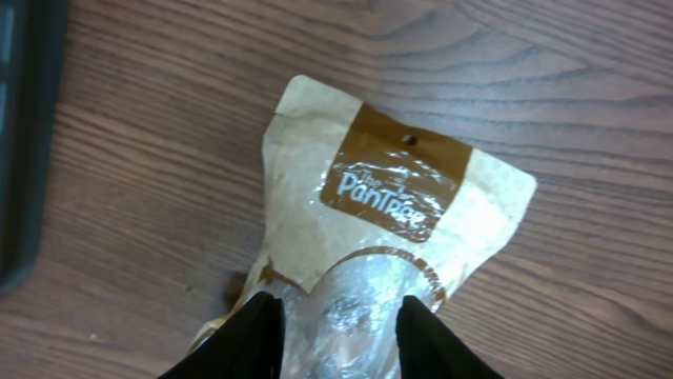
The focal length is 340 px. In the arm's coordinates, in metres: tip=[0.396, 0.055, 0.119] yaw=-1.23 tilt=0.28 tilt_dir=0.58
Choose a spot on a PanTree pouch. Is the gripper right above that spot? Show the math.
PanTree pouch: at (395, 205)
Where the gripper would land: (348, 219)
Error right in the image: about 0.026 m
Error up in the image: about 0.008 m
Image right, in the arm's axes = (cos(yaw), sin(yaw)) = (cos(-1.23), sin(-1.23)) = (0.334, -0.942)
Image up, in the arm's axes = (-sin(yaw), cos(yaw)) = (0.942, 0.334)
Move = error right * image right + error up * image up = 0.026 * (0.334, -0.942) + 0.008 * (0.942, 0.334) = (0.016, -0.022) m
Target = tip + move = (0.396, 0.055) + (0.016, -0.022) = (0.412, 0.033) m
Distance to move = sqrt(0.016^2 + (-0.022)^2) = 0.027 m
Lined up (within 0.02 m)? 0.027 >= 0.02, so no
